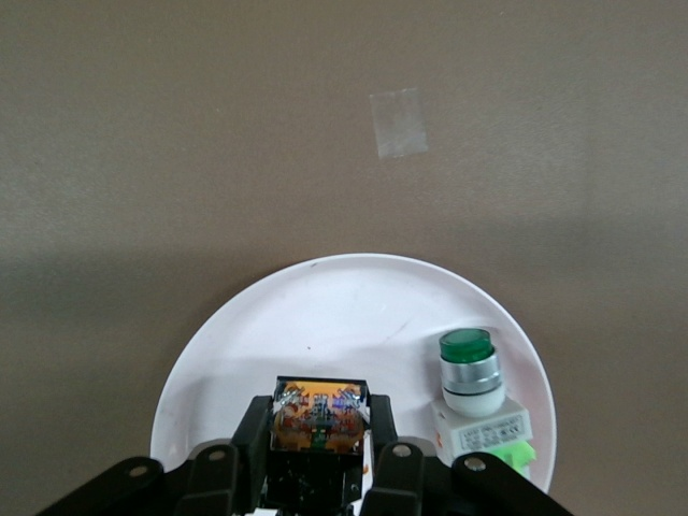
> Straight-line distance, the switch at <318, 414> to the plate at <356, 312>?
(A) 0.11 meters (B) 0.22 meters (C) 0.06 meters (D) 0.43 meters
(C)
> Straight-line distance, the spot at <601, 457> to the spot at <204, 329>?
(A) 0.36 meters (B) 0.61 meters (C) 0.22 meters
(C)
> Straight-line distance, the spot at <472, 382> to the spot at <244, 254>?
(A) 0.20 meters (B) 0.12 meters (C) 0.07 meters
(B)
> Straight-line distance, the spot at <425, 120> to the spot at <497, 37> (m)?
0.05 meters
> camera to the switch at <318, 414> distance pls
(A) 0.09 meters (B) 0.05 meters (C) 0.15 meters (D) 0.27 meters
(C)
> Camera-to-plate at <356, 312> range?
(A) 0.30 meters (B) 0.20 meters
(B)
> Verify: the spot at <601, 457> has smaller depth from the camera than the spot at <472, 382>.
(A) Yes (B) No
(B)
> What's the camera depth reading for the spot at <204, 329>?
(A) 0.56 meters (B) 0.38 meters (C) 0.26 meters (D) 0.18 meters
(D)
